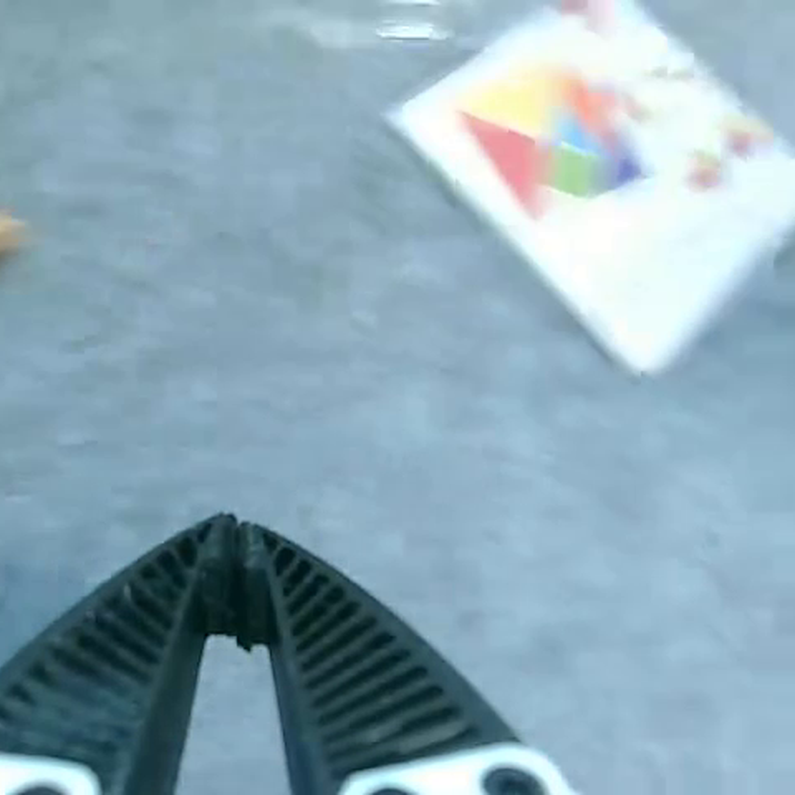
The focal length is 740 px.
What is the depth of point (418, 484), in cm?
18.6
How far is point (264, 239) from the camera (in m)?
0.203
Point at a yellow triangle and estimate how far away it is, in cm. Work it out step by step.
Location: (522, 100)
Edge pixels: (483, 86), (556, 107)
Span in pixels = √((556 − 483)² + (107 − 86)²) = 76 px
Actual span ≈ 2.6 cm
Distance from the camera = focal length × actual span / span in pixels = 740 × 2.6 / 76 = 25.3 cm
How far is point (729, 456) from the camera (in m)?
0.209
